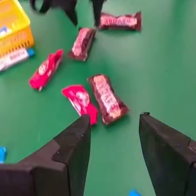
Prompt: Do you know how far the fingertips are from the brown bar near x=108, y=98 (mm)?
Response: 187 mm

